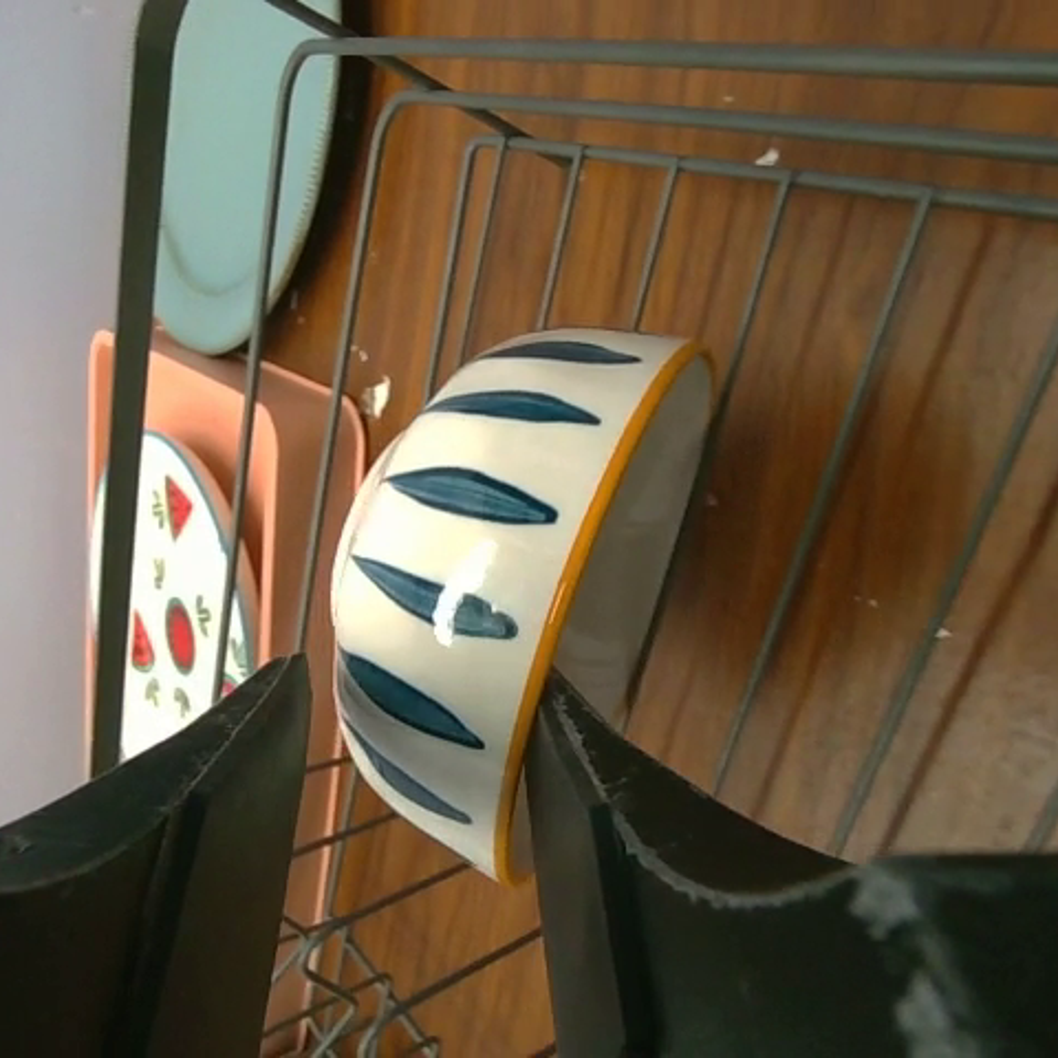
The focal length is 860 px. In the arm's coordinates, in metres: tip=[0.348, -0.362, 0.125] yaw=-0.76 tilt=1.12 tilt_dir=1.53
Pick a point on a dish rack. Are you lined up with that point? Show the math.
Dish rack: pixel (567, 144)
Going straight down, the gripper lands at: (414, 678)
Gap right in the picture: about -0.060 m, ignoring height (the point only appears right of the landing spot because of the viewpoint)
Gap up in the picture: about 0.126 m
Picture right, in the arm's axes = (cos(yaw), sin(yaw)) = (cos(-0.76), sin(-0.76)) = (0.725, -0.689)
Picture up, in the arm's axes = (-sin(yaw), cos(yaw)) = (0.689, 0.725)
Move = gap right * picture right + gap up * picture up = -0.060 * (0.725, -0.689) + 0.126 * (0.689, 0.725) = (0.043, 0.133) m
Target = tip + move = (0.348, -0.362) + (0.043, 0.133) = (0.391, -0.229) m
Distance to move = sqrt(0.043^2 + 0.133^2) = 0.140 m
Lined up (within 0.02 m)? 0.140 >= 0.02, so no
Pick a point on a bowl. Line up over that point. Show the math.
Bowl: pixel (508, 538)
Going straight down, the gripper lands at: (414, 678)
Gap right in the picture: about 0.020 m
Gap up in the picture: about 0.026 m
Picture right, in the arm's axes = (cos(yaw), sin(yaw)) = (cos(-0.76), sin(-0.76)) = (0.725, -0.689)
Picture up, in the arm's axes = (-sin(yaw), cos(yaw)) = (0.689, 0.725)
Move = gap right * picture right + gap up * picture up = 0.020 * (0.725, -0.689) + 0.026 * (0.689, 0.725) = (0.032, 0.005) m
Target = tip + move = (0.348, -0.362) + (0.032, 0.005) = (0.380, -0.357) m
Distance to move = sqrt(0.032^2 + 0.005^2) = 0.032 m
Lined up to begin with (within 0.02 m)? 0.032 >= 0.02, so no
